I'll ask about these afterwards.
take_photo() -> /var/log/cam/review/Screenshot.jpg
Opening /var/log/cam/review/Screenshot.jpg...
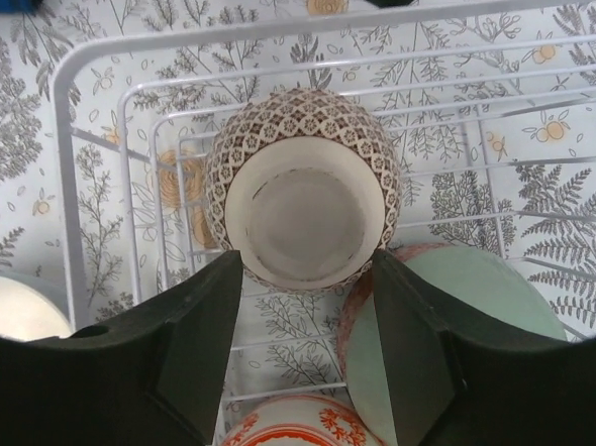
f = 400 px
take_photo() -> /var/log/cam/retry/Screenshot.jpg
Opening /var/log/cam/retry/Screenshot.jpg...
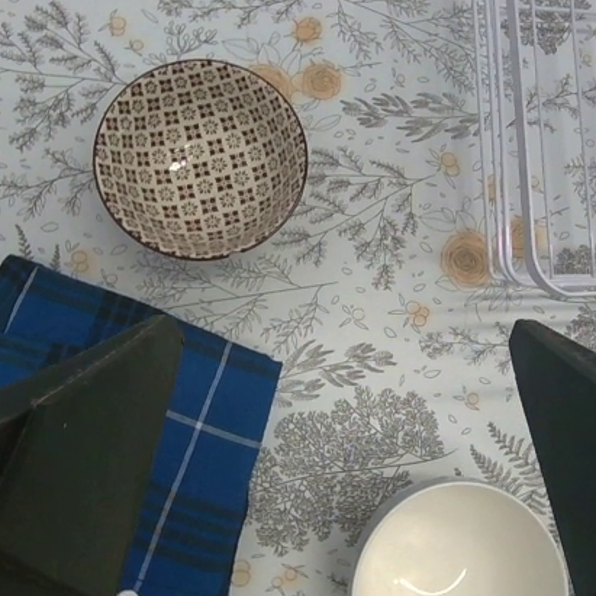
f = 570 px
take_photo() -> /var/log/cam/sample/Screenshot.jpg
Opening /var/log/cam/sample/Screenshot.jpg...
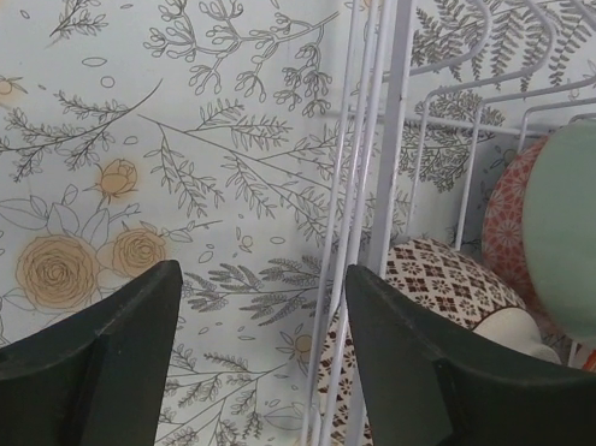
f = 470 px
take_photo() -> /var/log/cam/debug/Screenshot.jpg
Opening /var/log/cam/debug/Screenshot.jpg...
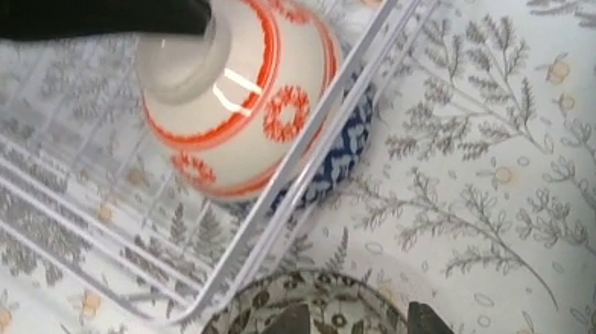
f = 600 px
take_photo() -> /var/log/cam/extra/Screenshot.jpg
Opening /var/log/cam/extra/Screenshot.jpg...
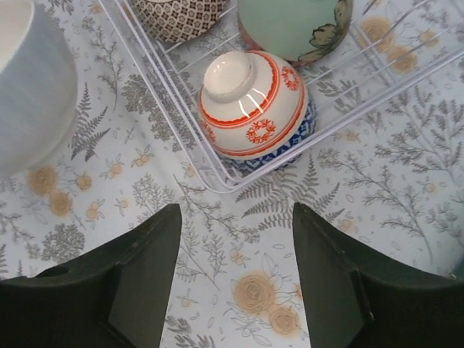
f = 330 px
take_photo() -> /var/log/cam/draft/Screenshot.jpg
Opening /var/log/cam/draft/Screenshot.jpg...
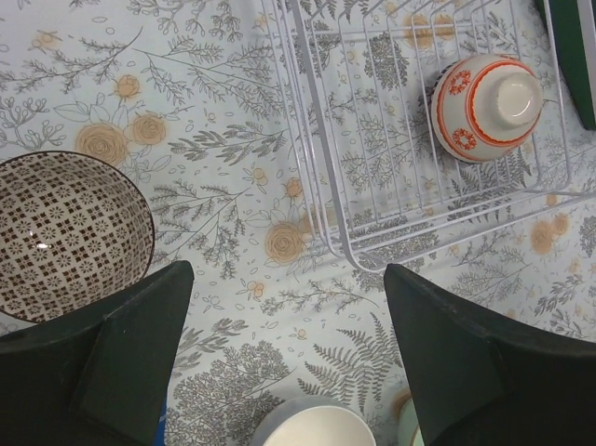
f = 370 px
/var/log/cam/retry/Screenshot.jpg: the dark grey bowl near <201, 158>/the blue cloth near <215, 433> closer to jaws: The blue cloth
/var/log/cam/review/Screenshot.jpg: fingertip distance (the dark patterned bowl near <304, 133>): 5.9 cm
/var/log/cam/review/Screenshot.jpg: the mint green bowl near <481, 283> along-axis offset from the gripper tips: 1.5 cm
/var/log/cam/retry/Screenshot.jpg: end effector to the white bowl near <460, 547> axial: 0.9 cm
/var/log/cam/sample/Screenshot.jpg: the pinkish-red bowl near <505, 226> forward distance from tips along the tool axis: 6.6 cm
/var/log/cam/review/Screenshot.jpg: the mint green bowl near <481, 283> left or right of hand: Right
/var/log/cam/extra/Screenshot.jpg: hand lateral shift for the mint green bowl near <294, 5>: Right by 4.9 cm
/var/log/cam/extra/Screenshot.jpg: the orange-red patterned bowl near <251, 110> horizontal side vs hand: Right
